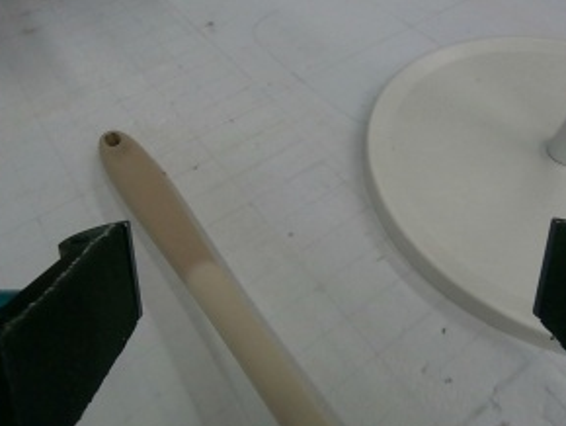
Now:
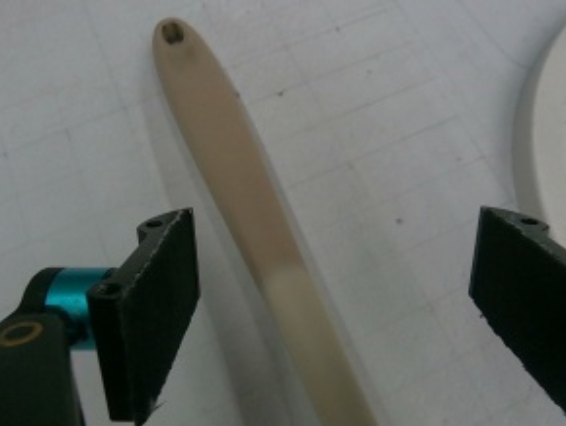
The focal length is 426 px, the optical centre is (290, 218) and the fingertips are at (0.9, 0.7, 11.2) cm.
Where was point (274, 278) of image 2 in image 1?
[193, 273]
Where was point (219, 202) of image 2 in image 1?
[157, 242]
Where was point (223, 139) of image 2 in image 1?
[154, 200]
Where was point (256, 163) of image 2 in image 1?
[180, 211]
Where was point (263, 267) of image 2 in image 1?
[185, 267]
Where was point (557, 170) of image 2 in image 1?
[391, 179]
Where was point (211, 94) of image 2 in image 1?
[143, 173]
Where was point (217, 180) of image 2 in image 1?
[153, 227]
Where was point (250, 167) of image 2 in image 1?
[176, 214]
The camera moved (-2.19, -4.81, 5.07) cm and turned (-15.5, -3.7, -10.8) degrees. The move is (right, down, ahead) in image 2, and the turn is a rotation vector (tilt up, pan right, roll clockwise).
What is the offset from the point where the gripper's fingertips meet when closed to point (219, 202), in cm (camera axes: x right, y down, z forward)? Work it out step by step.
Match in image 1: (157, 242)
Lens distortion: small
With the camera's turn undone = (157, 242) rotated by (15.5, 3.7, 10.8) degrees = (192, 103)
Shift in y = 103 − 202 = -99 px
Pixels from centre = 103 − 218 = -115 px
Depth = (focal length × move down − pixels from centre × move ahead) ÷ shift = (426 × (-4.81) − (-115) × 5.07) ÷ (-99) = (-2049.06 − (-583.05)) ÷ (-99) = -1466.01 ÷ (-99) = 14.8 cm
Right of the camera = (x − centre x) × depth ÷ focal length = (219 − 290) × 14.8 ÷ 426 = -2.5 cm
Down from the camera = (y − centre y) × depth ÷ focal length = (202 − 218) × 14.8 ÷ 426 = -0.6 cm
Offset = (right, down, depth) − fingertips = (-2.5, -0.6, 14.8) − (0.9, 0.7, 11.2) = (-3.4, -1.3, 3.6) cm
Between the fingers? no
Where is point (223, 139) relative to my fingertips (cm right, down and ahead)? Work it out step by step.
Match in image 1: (154, 200)
Lens distortion: small
With the camera's turn undone = (154, 200) rotated by (15.5, 3.7, 10.8) degrees = (194, 58)
Shift in y = 58 − 139 = -81 px
Pixels from centre = 58 − 218 = -160 px
Depth = (focal length × move down − pixels from centre × move ahead) ÷ shift = (426 × (-4.81) − (-160) × 5.07) ÷ (-81) = (-2049.06 − (-811.2)) ÷ (-81) = -1237.86 ÷ (-81) = 15.3 cm
Right of the camera = (x − centre x) × depth ÷ focal length = (223 − 290) × 15.3 ÷ 426 = -2.4 cm
Down from the camera = (y − centre y) × depth ÷ focal length = (139 − 218) × 15.3 ÷ 426 = -2.8 cm
Offset = (right, down, depth) − fingertips = (-2.4, -2.8, 15.3) − (0.9, 0.7, 11.2) = (-3.3, -3.5, 4.1) cm
Between the fingers? no
